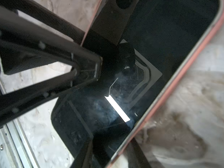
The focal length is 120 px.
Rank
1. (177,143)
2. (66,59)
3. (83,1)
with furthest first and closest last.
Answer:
(83,1) → (177,143) → (66,59)

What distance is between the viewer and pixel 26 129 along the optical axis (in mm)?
194

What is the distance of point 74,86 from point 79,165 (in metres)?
0.041

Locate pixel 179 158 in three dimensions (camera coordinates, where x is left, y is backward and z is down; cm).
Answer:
(-4.5, -8.5, 4.6)

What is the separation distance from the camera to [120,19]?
8.2 cm

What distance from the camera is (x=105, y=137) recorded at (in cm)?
9.5

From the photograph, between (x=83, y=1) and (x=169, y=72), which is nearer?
(x=169, y=72)

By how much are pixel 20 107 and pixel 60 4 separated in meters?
0.114

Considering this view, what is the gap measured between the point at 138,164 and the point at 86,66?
0.192ft

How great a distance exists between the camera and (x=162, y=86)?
7.4 cm

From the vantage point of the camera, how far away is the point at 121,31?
0.269 feet

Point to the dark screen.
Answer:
(173, 32)

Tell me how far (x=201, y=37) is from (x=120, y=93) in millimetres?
57

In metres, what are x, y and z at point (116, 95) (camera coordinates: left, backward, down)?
(-0.003, -0.087, 0.007)

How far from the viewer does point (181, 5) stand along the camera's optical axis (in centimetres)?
6.7

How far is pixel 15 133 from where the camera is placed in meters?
0.216

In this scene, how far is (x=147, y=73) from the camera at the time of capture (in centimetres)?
7.6

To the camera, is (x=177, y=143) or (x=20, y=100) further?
(x=177, y=143)
